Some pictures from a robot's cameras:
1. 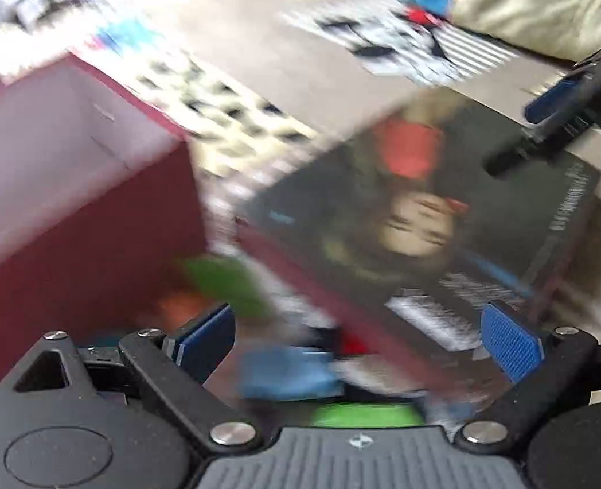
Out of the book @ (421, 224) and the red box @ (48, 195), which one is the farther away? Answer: red box
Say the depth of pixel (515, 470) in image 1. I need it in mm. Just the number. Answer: 51
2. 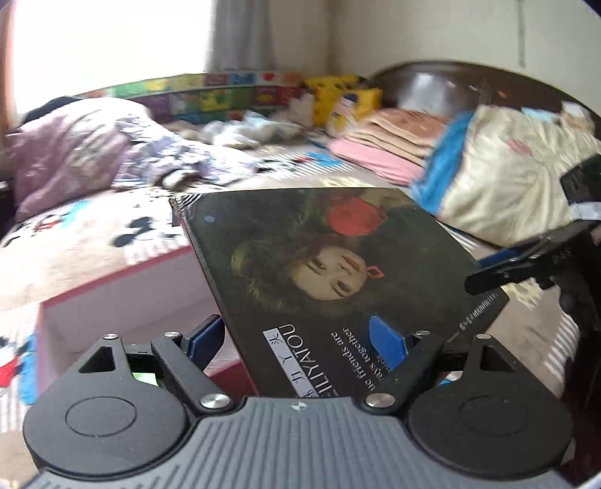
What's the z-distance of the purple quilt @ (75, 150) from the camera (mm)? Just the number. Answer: 773
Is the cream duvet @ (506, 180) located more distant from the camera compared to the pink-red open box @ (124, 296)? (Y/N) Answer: Y
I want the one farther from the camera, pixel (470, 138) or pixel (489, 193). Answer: pixel (470, 138)
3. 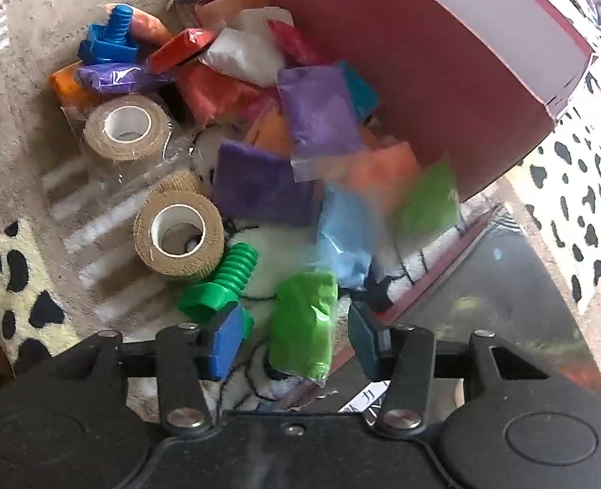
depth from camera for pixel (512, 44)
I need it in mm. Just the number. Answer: 289
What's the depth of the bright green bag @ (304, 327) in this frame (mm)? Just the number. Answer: 169
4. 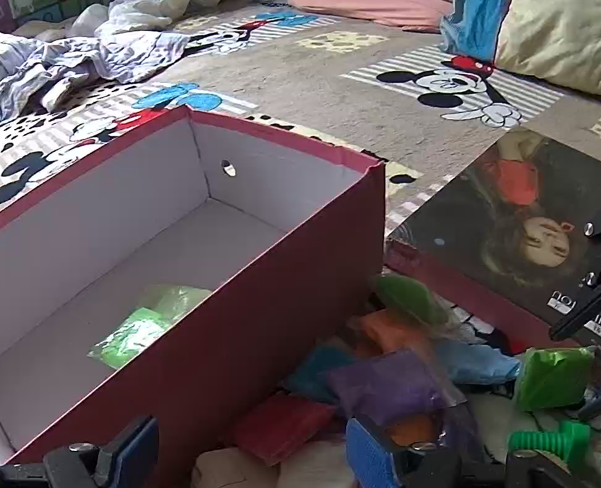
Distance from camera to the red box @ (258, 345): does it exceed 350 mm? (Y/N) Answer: N
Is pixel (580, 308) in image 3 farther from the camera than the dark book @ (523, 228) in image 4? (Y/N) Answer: N
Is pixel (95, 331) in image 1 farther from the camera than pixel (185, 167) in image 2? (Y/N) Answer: N
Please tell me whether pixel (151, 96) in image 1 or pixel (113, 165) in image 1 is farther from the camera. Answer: pixel (151, 96) in image 1
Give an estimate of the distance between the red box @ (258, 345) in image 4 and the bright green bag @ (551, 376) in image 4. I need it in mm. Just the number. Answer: 172
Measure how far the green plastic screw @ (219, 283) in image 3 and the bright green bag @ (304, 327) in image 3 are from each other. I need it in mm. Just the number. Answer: 46
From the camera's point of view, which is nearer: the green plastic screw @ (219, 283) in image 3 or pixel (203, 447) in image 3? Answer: pixel (203, 447) in image 3
